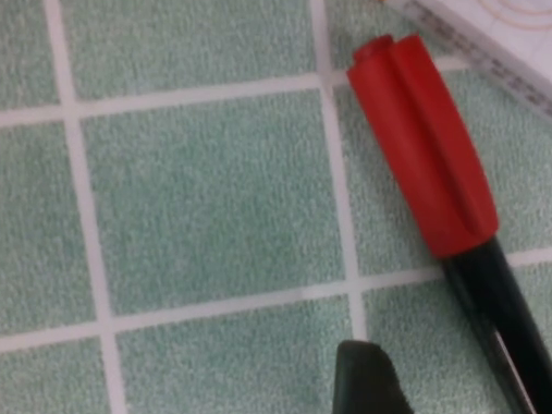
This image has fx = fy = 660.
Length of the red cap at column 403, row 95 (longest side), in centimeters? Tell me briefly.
Somewhere around 3.9 cm.

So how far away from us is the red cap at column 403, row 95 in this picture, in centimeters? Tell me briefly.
About 11.1 cm from the camera.

